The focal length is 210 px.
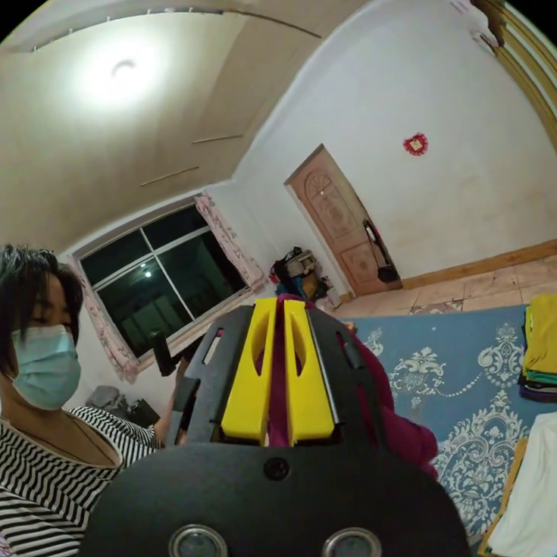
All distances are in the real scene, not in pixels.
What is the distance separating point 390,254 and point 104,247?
20.506ft

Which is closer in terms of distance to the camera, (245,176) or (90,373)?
(90,373)

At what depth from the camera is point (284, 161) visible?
4481 mm

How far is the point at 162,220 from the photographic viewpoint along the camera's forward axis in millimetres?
4922

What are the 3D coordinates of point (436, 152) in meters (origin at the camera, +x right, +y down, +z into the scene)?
(2.309, -1.950, 2.390)

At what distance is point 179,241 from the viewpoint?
5.036m

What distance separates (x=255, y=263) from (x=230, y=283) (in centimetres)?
81.6

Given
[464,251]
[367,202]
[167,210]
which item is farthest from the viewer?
[167,210]

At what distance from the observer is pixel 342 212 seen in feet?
13.768

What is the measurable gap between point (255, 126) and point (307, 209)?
2215 mm

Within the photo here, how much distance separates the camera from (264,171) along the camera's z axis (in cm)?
498.6

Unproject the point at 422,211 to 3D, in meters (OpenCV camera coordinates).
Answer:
(2.323, -1.163, 2.959)

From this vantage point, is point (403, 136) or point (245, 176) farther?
point (245, 176)

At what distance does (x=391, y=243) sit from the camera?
3633mm

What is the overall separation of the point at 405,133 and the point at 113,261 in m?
6.265

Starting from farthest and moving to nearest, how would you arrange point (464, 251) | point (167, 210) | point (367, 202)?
point (167, 210), point (367, 202), point (464, 251)

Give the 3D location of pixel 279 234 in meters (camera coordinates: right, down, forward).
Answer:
(0.020, -1.158, 5.542)

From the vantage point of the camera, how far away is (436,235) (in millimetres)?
2934

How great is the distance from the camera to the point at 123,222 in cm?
410.6

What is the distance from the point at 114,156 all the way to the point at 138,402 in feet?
14.234

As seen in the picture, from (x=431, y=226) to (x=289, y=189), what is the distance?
312.0 centimetres

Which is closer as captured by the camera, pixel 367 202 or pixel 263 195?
pixel 367 202

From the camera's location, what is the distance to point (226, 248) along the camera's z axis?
5192 millimetres
